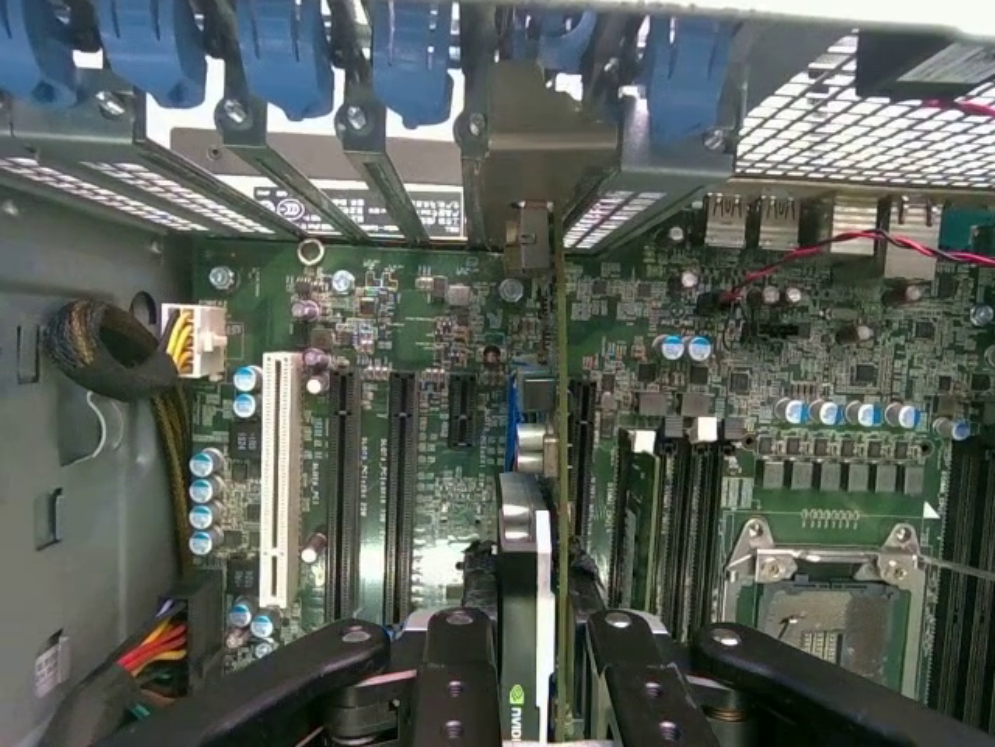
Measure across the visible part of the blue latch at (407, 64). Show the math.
Real span ≈ 1.1 cm
Edges: (372, 64), (448, 64)
Apparent span = 448 - 372 = 76 px
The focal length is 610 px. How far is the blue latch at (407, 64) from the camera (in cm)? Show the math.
Depth = focal length × real span / apparent span = 610 × 1.1 / 76 = 8.8 cm
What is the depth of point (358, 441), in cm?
21.5
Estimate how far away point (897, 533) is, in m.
0.225
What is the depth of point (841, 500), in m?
0.222
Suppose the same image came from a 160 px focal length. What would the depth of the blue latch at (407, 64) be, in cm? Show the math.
Depth = focal length × real span / apparent span = 160 × 1.1 / 76 = 2.3 cm
